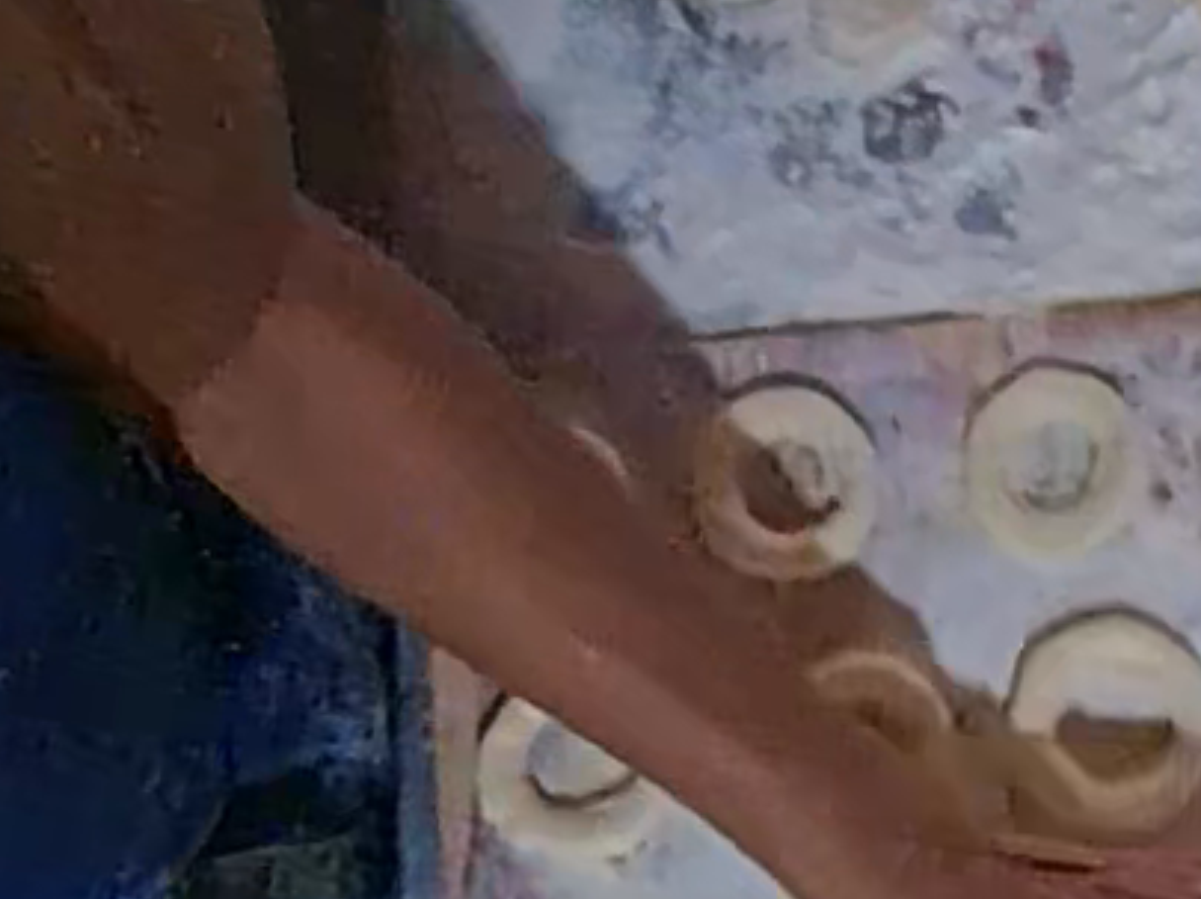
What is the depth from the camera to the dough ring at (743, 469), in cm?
55.9
